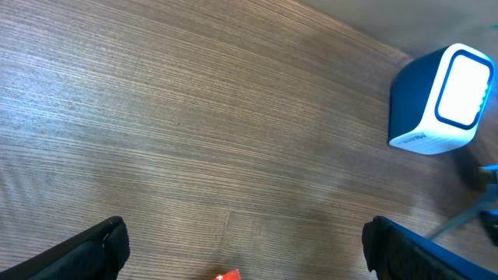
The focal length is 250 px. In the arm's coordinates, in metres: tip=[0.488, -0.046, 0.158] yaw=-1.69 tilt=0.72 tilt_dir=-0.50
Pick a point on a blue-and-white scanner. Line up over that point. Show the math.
Blue-and-white scanner: pixel (440, 98)
Spot straight below the gripper: (195, 206)
Offset right in the image ≈ 0.263 m
Offset up in the image ≈ 0.123 m
Image right, in the arm's axes = (cos(yaw), sin(yaw)) = (cos(-1.69), sin(-1.69)) = (-0.119, -0.993)
Image up, in the arm's axes = (-sin(yaw), cos(yaw)) = (0.993, -0.119)
Move = offset right × image right + offset up × image up = 0.263 × (-0.119, -0.993) + 0.123 × (0.993, -0.119) = (0.091, -0.276) m
New position = tip + move = (0.488, -0.046) + (0.091, -0.276) = (0.579, -0.322) m
Length of the move = √(0.091² + (-0.276)²) = 0.291 m
Lined up already (within 0.02 m)? 0.291 ≥ 0.02, so no
